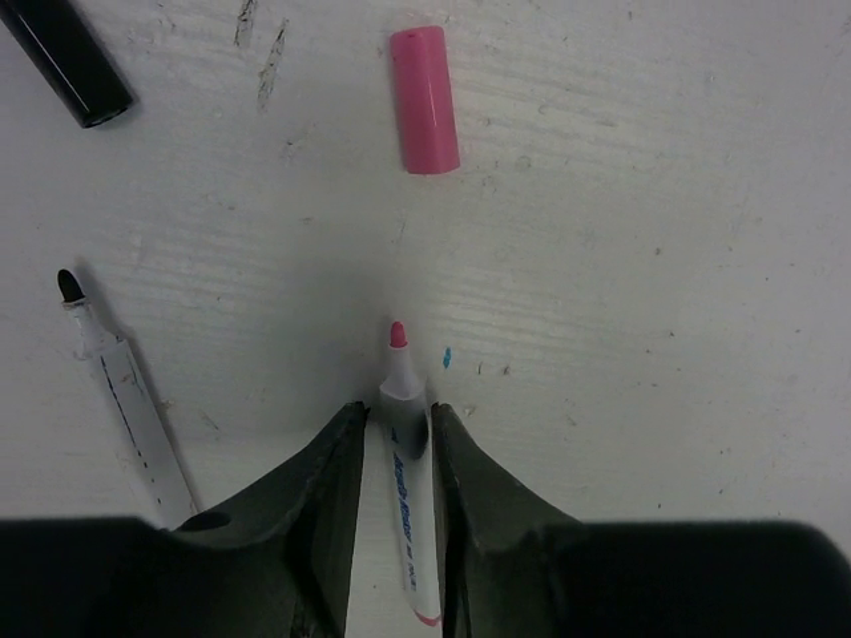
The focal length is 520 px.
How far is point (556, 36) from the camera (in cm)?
12.1
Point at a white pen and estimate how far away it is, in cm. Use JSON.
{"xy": [108, 351], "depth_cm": 12.6}
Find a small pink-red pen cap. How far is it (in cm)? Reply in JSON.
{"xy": [418, 49], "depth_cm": 11.1}
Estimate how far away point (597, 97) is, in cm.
12.8
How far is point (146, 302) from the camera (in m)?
0.129
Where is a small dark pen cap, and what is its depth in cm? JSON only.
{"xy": [51, 32], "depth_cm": 10.0}
